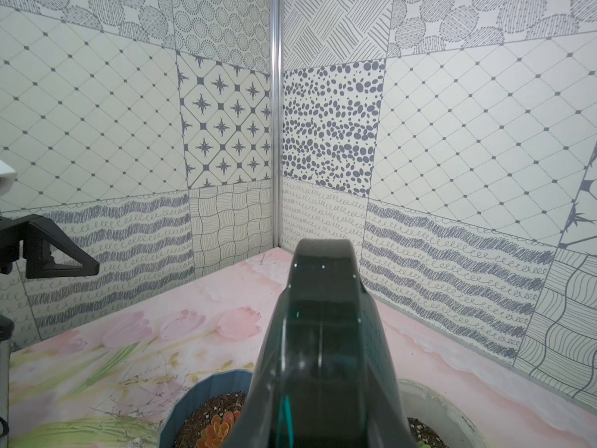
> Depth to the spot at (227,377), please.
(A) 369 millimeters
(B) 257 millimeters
A
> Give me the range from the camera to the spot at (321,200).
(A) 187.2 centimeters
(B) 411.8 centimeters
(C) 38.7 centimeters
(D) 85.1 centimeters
D
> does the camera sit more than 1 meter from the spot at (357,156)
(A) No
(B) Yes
A
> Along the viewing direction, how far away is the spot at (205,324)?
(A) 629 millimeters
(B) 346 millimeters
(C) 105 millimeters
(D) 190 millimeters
A
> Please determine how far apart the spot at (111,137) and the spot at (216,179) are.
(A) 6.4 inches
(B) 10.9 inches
B
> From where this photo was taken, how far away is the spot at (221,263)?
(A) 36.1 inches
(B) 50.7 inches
A
